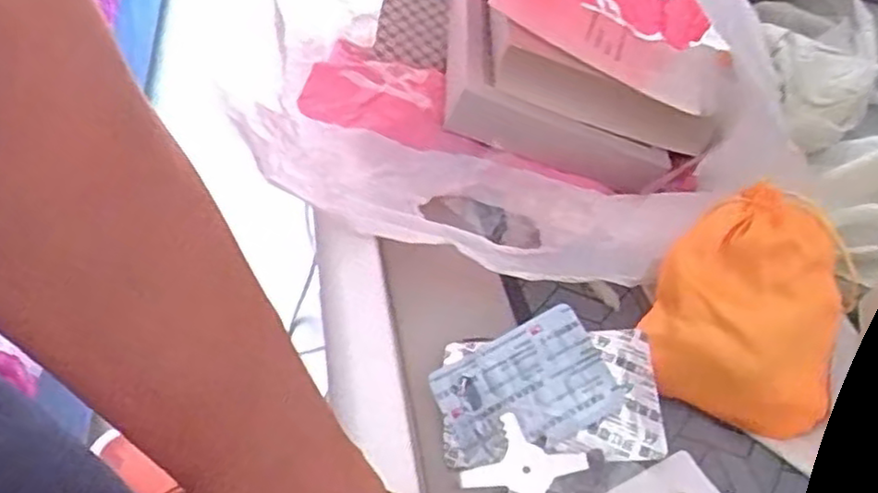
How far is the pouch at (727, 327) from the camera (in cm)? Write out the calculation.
Edge pixels: (762, 183), (762, 436)
True size ≈ 13.3 cm
Size in the image = 436 - 183 = 253 px
Focal length ≈ 710 px
Depth = focal length * true size / size in the image = 710 * 13.3 / 253 = 37.3 cm
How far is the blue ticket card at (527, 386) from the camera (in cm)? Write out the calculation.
Edge pixels: (444, 454), (611, 373)
True size ≈ 9.5 cm
Size in the image = sqrt((611 - 444)^2 + (454 - 373)^2) = 186 px
Depth = focal length * true size / size in the image = 710 * 9.5 / 186 = 36.3 cm
